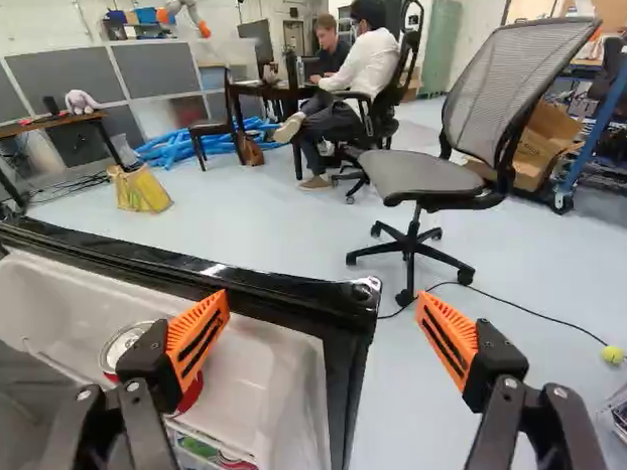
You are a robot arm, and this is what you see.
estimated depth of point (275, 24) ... 860.2 cm
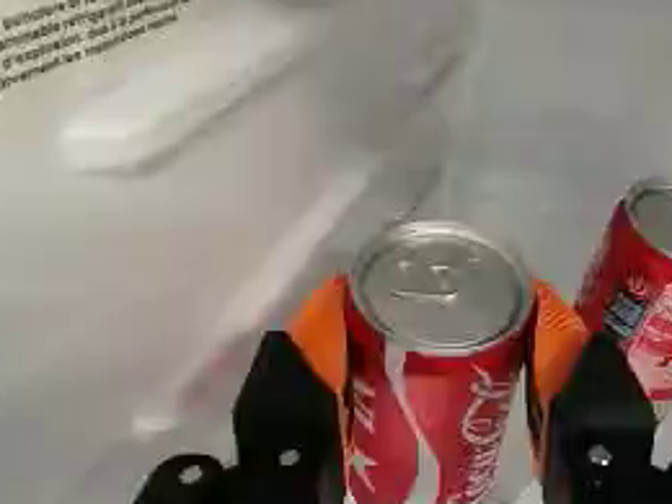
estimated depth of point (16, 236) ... 11.4 cm
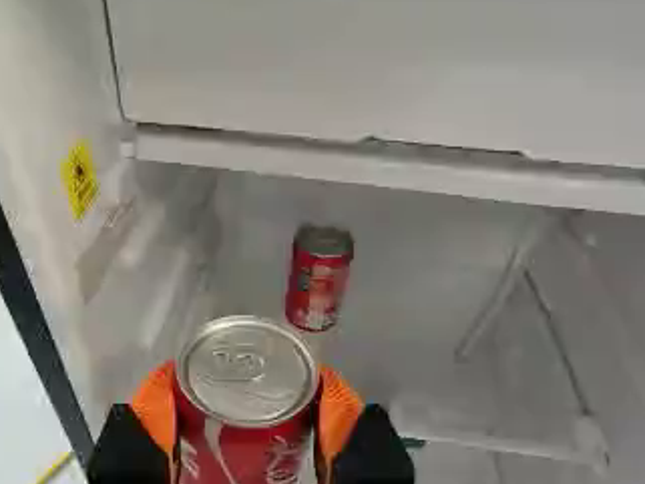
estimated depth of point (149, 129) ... 27.6 cm
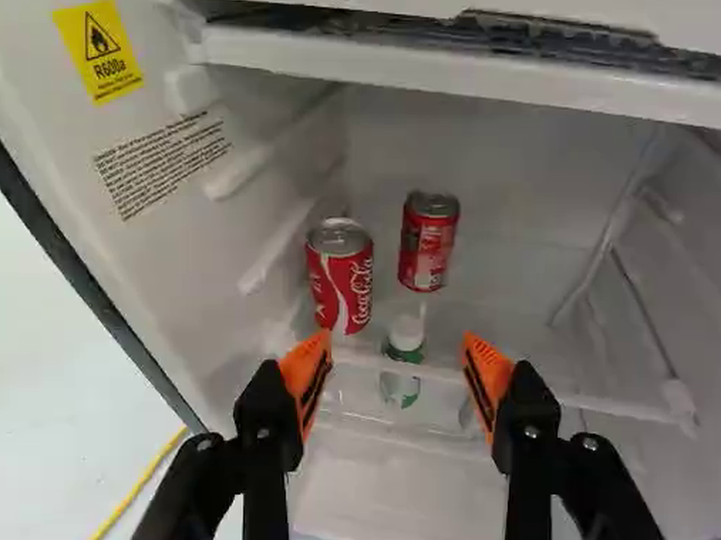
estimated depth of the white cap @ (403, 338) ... 37.8 cm
